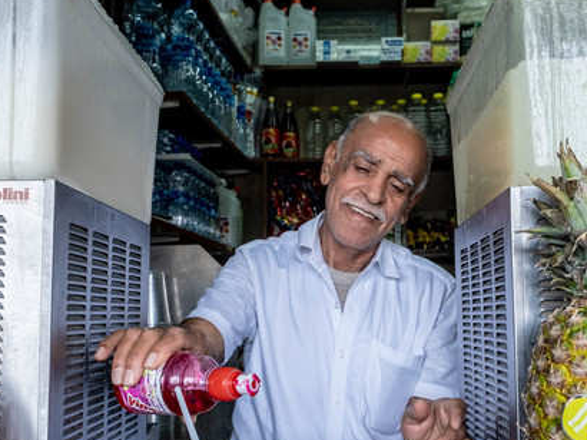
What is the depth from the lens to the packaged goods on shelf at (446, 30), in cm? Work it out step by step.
Opposite edges: (430, 30), (460, 30)
Actual size across the line of sight ≈ 17.0 cm
Apparent size = 460 - 430 = 30 px
Focal length ≈ 680 px
Depth = focal length · actual size / apparent size = 680 · 17.0 / 30 = 385.3 cm
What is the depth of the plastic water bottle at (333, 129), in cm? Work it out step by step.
Opposite edges: (337, 106), (326, 147)
Actual size across the line of sight ≈ 26.2 cm
Apparent size = √((337 - 326)² + (147 - 106)²) = 42 px
Depth = focal length · actual size / apparent size = 680 · 26.2 / 42 = 424.2 cm
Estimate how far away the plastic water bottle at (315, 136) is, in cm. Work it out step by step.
Opposite edges: (317, 106), (314, 159)
Actual size across the line of sight ≈ 32.9 cm
Apparent size = √((317 - 314)² + (159 - 106)²) = 53 px
Depth = focal length · actual size / apparent size = 680 · 32.9 / 53 = 422.1 cm
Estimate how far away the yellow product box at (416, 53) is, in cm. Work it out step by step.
Opposite edges: (402, 52), (431, 52)
Actual size across the line of sight ≈ 16.9 cm
Apparent size = 431 - 402 = 29 px
Depth = focal length · actual size / apparent size = 680 · 16.9 / 29 = 396.3 cm
